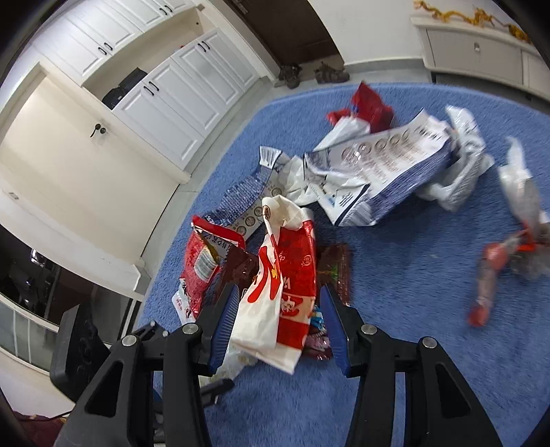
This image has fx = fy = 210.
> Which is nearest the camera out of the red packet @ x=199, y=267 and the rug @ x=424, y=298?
The rug is closest.
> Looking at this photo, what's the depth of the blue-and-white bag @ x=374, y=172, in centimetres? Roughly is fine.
Somewhere near 12 cm.
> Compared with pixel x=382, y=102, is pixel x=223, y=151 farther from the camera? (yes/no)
yes
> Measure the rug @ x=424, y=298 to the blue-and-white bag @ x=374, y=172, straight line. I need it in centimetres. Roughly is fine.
It's about 9 cm.
